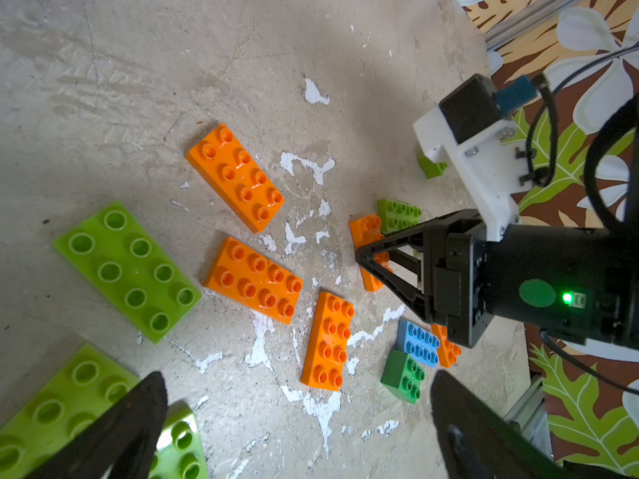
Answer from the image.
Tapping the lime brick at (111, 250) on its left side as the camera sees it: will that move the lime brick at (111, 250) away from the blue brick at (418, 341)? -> No.
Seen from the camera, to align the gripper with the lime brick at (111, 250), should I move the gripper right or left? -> Left.
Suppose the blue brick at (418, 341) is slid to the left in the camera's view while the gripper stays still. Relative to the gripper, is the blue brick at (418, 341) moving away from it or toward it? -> Toward it.
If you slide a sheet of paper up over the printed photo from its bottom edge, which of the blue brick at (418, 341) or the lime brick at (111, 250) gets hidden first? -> The blue brick.
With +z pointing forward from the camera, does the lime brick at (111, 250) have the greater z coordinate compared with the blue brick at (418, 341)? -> No.
